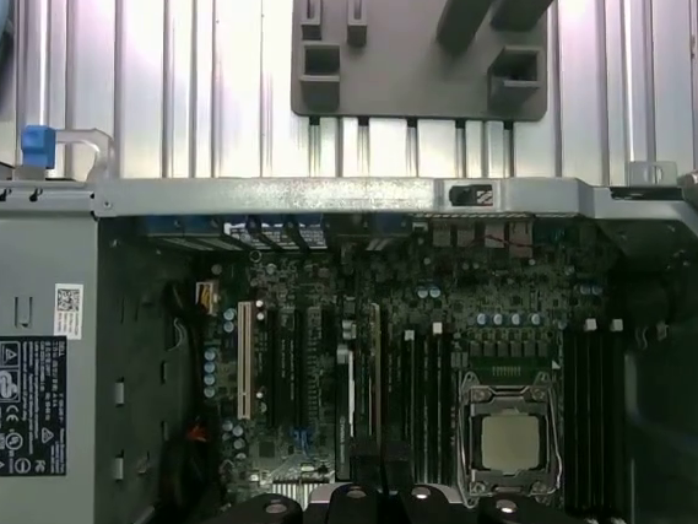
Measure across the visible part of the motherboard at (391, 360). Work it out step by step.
Real span ≈ 27.3 cm
Opposite edges: (203, 360), (562, 360)
Span in pixels = 562 − 203 = 359 px
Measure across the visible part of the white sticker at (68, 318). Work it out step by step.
Real span ≈ 2.5 cm
Opposite edges: (68, 284), (68, 338)
Span in pixels = 338 − 284 = 54 px
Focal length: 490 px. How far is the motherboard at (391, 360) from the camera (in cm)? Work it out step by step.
Depth = focal length × real span / span in pixels = 490 × 27.3 / 359 = 37.3 cm
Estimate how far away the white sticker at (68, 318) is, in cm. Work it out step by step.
Depth = focal length × real span / span in pixels = 490 × 2.5 / 54 = 22.7 cm
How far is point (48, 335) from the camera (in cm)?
22.2
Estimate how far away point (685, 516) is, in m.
0.31
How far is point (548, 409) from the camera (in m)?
0.37
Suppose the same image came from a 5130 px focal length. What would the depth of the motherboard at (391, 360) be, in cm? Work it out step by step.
Depth = focal length × real span / span in pixels = 5130 × 27.3 / 359 = 390.1 cm
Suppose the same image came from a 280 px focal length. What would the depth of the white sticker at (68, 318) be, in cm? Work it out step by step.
Depth = focal length × real span / span in pixels = 280 × 2.5 / 54 = 13.0 cm
